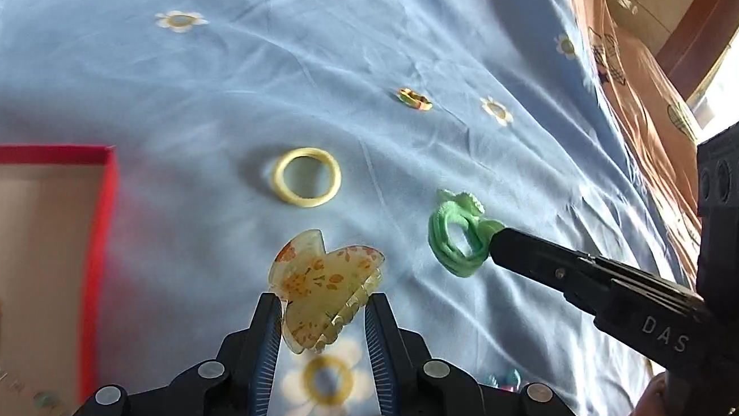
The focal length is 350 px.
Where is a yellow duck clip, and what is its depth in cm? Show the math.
Location: (324, 289)
Endpoints: (278, 254), (354, 316)
Size in pixels = sqrt((354 - 278)**2 + (316 - 254)**2) = 98 px
Real size ~ 3.3 cm
Depth = focal length * real size / size in pixels = 350 * 3.3 / 98 = 11.8 cm
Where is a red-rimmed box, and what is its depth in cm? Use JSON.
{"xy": [25, 217], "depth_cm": 14.6}
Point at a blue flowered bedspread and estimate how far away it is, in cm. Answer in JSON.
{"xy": [207, 9], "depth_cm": 28.1}
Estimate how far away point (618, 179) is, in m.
0.41
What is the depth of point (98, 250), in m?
0.14
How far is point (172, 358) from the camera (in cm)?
13.9
